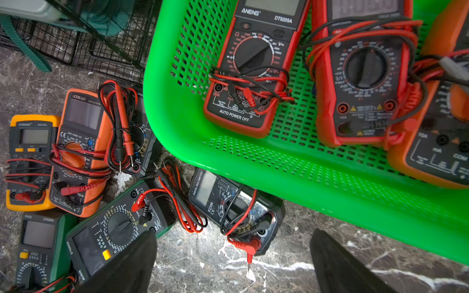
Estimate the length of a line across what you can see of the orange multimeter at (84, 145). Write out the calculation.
Real size ≈ 16.7 cm
Opposite edges: (69, 212), (96, 94)
Apparent size = √((96 − 69)² + (212 − 94)²) = 121 px
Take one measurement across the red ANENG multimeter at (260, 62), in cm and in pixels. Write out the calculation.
Real size ≈ 8.2 cm
Opposite edges: (221, 52), (287, 70)
Apparent size = √((287 − 221)² + (70 − 52)²) = 68 px
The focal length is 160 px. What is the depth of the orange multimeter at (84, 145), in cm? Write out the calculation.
Depth = focal length × real size / apparent size = 160 × 16.7 / 121 = 22.1 cm
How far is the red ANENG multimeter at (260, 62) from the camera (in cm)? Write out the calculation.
Depth = focal length × real size / apparent size = 160 × 8.2 / 68 = 19.3 cm
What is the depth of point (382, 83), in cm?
15.5
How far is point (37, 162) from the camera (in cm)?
25.1
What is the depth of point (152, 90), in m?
0.153
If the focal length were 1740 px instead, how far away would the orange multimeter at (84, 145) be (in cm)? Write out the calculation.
Depth = focal length × real size / apparent size = 1740 × 16.7 / 121 = 240.1 cm
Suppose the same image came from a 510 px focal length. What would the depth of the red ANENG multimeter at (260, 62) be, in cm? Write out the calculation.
Depth = focal length × real size / apparent size = 510 × 8.2 / 68 = 61.5 cm
